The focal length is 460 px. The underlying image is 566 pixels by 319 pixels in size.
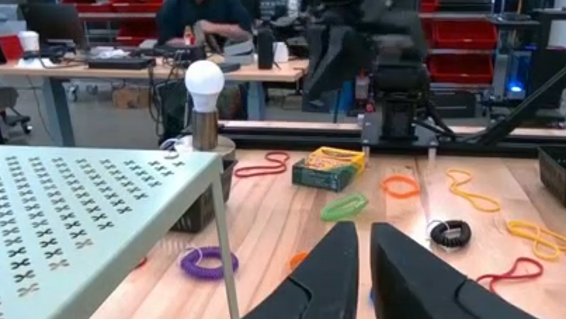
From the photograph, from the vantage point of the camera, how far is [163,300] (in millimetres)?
405

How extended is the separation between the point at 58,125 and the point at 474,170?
263.0cm

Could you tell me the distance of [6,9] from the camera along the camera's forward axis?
8.538 ft

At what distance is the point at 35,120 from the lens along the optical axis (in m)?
3.54

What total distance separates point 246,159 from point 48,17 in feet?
8.15

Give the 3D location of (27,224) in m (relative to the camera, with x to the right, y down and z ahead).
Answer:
(-0.117, 0.030, 0.218)

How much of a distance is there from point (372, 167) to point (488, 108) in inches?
127.79

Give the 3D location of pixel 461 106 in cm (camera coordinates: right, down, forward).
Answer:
(144.1, -43.1, 355.9)

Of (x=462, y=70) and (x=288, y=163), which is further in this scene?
(x=462, y=70)

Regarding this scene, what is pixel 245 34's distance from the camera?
2.38 m

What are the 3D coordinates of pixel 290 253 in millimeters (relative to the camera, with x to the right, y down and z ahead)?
(8, 97, 468)

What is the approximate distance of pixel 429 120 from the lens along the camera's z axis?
798 millimetres

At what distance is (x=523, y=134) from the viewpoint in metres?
0.76

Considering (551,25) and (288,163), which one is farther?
(551,25)

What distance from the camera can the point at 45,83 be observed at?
8.654 ft

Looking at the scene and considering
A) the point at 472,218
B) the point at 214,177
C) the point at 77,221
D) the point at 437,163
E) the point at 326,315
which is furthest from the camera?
the point at 437,163

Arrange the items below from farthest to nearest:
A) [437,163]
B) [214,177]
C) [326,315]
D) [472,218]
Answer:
[437,163] → [472,218] → [214,177] → [326,315]

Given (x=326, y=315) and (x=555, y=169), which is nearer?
(x=326, y=315)

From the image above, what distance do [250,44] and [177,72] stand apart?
440 millimetres

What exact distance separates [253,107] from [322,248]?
2.31 meters

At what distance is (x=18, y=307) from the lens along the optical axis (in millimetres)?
157

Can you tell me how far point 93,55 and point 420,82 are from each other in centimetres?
224.7

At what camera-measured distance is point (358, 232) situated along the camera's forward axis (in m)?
0.50
